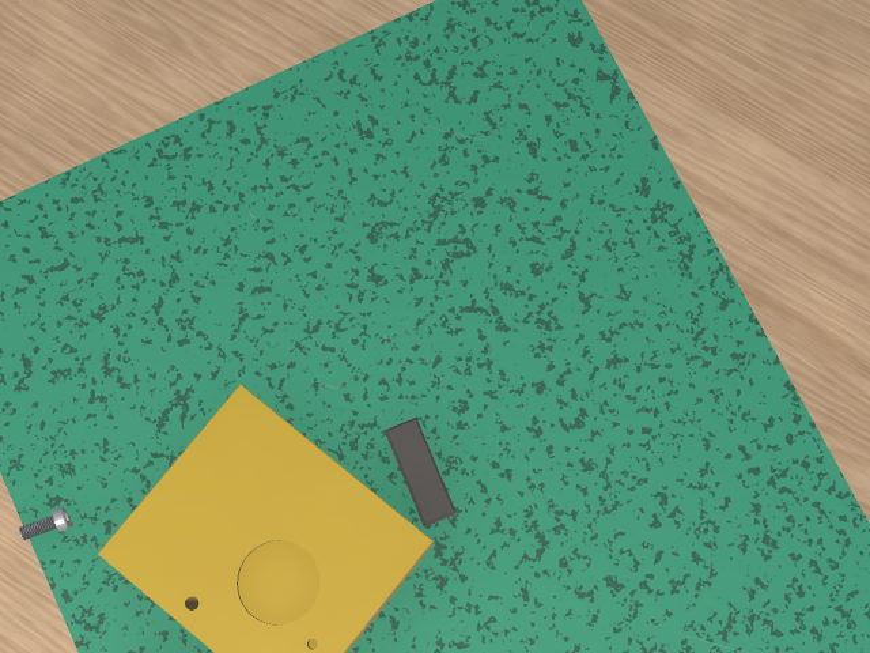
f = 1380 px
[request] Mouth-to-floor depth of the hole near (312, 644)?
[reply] 1cm
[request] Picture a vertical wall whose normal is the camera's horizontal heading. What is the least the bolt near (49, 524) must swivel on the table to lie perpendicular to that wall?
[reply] 67°
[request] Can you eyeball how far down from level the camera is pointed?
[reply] 79°
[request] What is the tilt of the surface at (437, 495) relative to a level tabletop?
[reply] 0°
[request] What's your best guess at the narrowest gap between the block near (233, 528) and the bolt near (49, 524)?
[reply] 3cm
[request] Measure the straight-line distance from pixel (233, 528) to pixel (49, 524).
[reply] 12cm
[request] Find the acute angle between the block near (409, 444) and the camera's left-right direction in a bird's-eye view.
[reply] 67°
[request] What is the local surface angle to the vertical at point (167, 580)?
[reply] 90°
